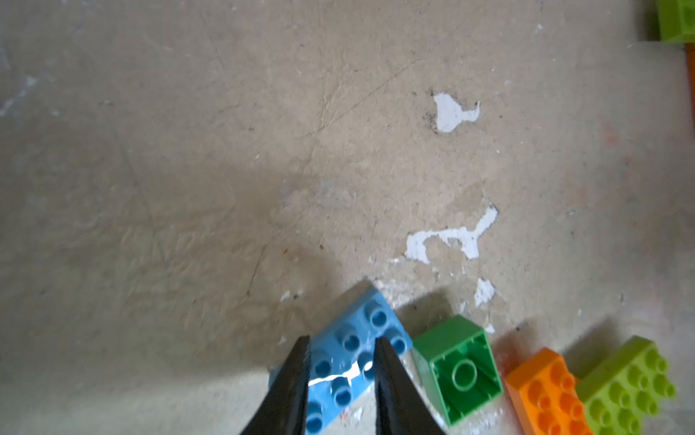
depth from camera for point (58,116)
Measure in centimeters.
Looks like 9.9 cm.
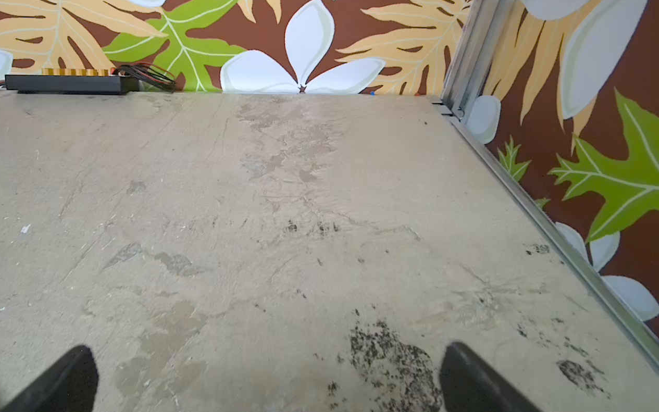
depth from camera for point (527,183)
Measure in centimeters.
Looks like 45.3 cm.
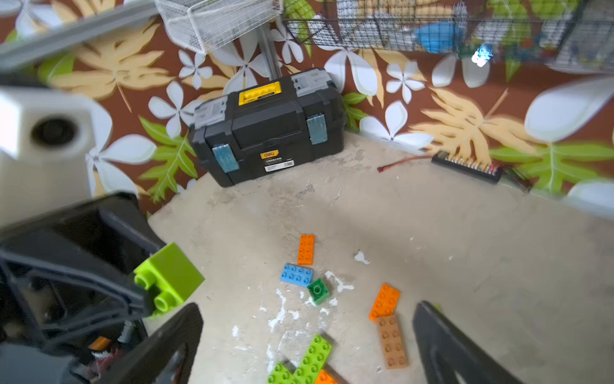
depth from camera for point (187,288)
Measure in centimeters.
Looks like 13.1 cm.
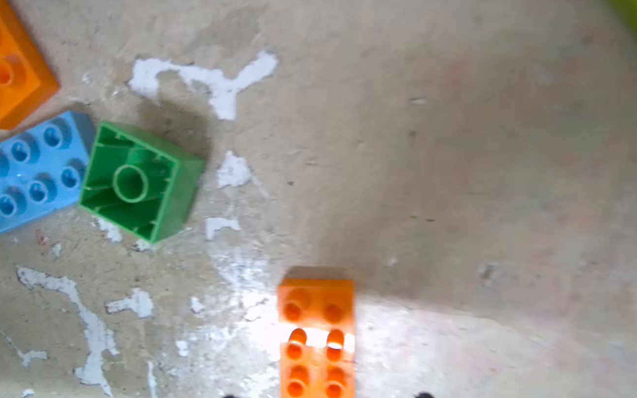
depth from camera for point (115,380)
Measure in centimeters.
Looks like 15.8 cm.
